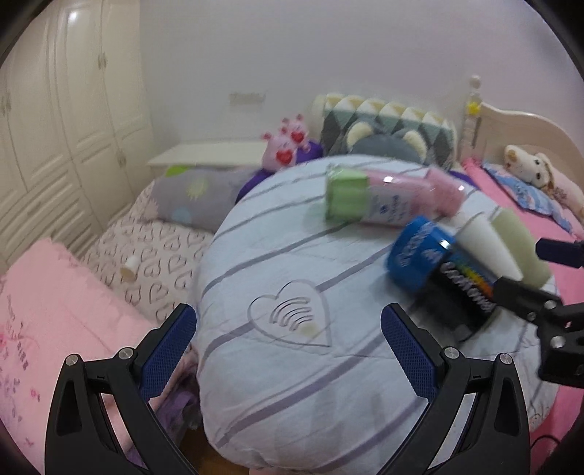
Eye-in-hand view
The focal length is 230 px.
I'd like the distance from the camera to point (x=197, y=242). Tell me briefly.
Its depth is about 89.7 cm.
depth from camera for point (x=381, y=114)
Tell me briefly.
Depth: 87.7 cm.
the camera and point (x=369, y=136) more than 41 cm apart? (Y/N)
Y
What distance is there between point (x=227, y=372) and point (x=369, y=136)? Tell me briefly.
Roughly 96.1 cm.
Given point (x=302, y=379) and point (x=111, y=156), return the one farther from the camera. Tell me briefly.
Point (x=111, y=156).
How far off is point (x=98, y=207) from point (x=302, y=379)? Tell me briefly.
Estimated: 176.8 cm.
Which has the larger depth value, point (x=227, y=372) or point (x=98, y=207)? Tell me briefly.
Point (x=98, y=207) lies farther out.
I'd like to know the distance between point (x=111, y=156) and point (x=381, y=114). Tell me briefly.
Best guess: 176.7 cm.
